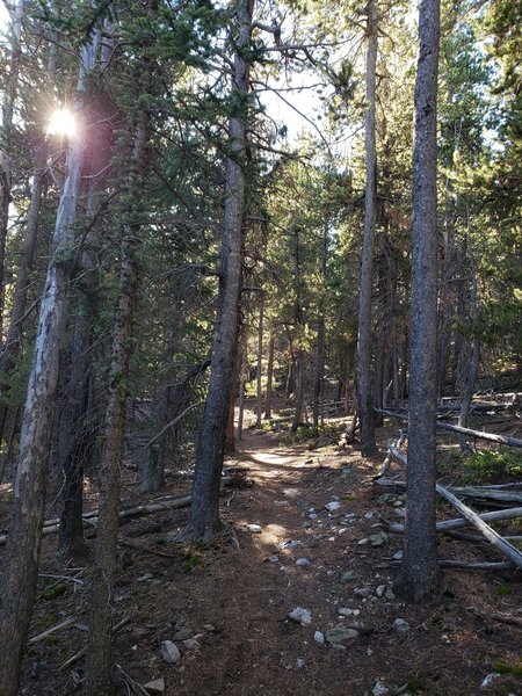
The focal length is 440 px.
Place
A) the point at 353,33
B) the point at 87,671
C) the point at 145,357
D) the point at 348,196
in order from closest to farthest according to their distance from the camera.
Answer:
the point at 87,671 < the point at 145,357 < the point at 353,33 < the point at 348,196

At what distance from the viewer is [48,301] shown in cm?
612

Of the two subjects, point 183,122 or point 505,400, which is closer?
point 183,122

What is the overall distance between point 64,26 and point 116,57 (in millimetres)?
1487

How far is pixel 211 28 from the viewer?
17.0ft

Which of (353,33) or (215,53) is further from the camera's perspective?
(353,33)

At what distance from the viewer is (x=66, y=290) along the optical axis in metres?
6.30

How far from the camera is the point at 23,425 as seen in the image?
579 centimetres

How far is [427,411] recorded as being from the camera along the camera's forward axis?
5.64 metres

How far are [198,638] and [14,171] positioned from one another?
11757 millimetres

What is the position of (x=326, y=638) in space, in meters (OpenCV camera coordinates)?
(0.79, 3.52, 5.27)

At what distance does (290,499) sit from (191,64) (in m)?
9.56

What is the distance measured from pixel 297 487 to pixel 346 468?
156 cm

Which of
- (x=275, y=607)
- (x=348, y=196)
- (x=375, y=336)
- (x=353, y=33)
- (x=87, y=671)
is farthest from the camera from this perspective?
(x=375, y=336)

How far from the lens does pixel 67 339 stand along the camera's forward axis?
28.3ft

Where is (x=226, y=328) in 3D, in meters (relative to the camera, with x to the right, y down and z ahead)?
(-0.67, -0.38, 8.55)

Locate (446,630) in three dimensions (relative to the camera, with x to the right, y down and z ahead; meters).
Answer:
(2.08, 3.18, 4.90)

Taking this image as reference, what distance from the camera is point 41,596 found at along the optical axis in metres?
7.39

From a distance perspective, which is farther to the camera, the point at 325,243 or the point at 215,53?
the point at 325,243

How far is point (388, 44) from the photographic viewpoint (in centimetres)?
1413

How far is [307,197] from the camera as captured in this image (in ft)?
53.9

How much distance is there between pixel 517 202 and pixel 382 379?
529 inches

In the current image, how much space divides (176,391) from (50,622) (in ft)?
16.2
